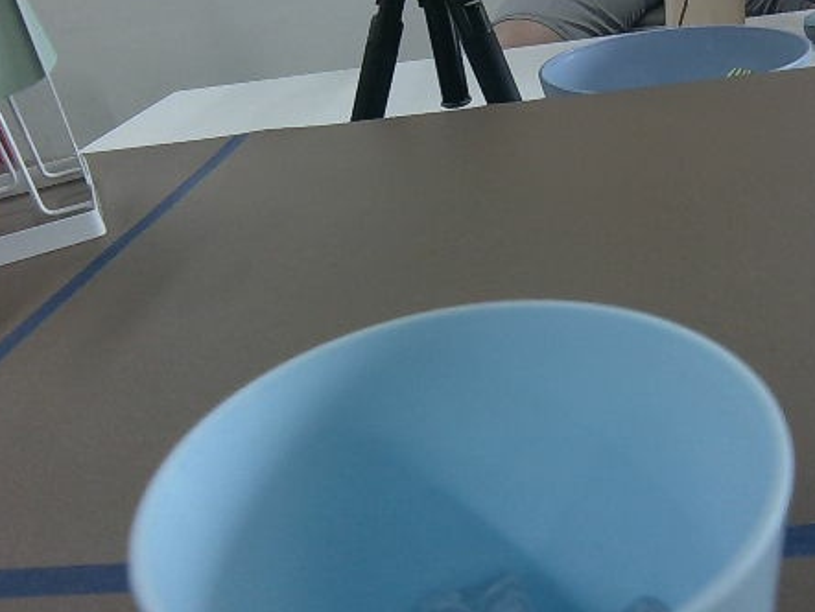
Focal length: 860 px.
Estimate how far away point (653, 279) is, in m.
0.317
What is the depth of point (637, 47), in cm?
70.5
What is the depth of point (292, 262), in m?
0.375
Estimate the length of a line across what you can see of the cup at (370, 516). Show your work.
Real size: about 8.8 cm
Edges: (137, 516), (784, 516)
Size in pixels = 784 - 137 = 647 px
